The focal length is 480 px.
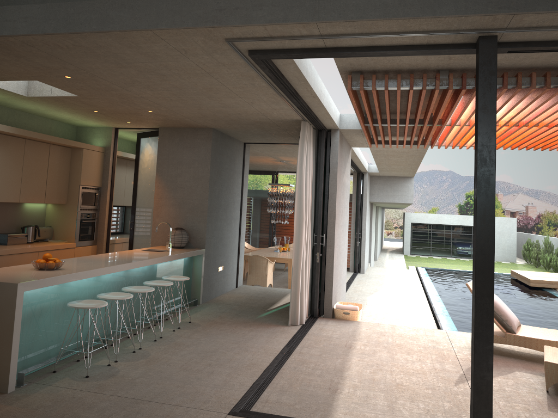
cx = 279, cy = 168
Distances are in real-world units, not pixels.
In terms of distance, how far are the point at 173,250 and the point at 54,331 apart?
9.28 feet

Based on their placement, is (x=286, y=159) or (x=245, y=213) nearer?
(x=245, y=213)

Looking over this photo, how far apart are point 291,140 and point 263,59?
5.19 meters

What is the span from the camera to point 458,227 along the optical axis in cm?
3113

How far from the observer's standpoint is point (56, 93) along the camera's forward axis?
20.6ft

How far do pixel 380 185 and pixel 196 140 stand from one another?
33.1 feet

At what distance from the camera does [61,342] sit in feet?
16.0

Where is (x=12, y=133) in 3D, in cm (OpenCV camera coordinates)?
(-364, -49, 658)

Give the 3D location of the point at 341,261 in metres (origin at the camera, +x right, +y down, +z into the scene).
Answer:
(1.11, 1.66, 8.60)

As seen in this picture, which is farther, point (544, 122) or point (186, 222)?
point (186, 222)

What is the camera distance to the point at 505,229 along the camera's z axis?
3032 cm

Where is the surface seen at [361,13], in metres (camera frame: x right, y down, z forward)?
(0.56, -1.05, 3.28)

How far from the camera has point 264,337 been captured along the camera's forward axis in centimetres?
609

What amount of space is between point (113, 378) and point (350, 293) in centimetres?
798

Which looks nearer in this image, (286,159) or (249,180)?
(286,159)

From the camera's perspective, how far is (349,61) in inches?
166

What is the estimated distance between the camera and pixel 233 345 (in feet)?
18.6

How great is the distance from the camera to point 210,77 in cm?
496

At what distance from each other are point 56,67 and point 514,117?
15.9 ft

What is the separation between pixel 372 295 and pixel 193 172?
18.7 feet

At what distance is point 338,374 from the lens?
16.1 ft

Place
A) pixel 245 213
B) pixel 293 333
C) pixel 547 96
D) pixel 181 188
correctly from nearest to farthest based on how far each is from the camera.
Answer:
pixel 547 96 < pixel 293 333 < pixel 181 188 < pixel 245 213

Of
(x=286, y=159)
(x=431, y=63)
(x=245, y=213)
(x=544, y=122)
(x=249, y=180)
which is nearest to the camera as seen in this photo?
(x=431, y=63)
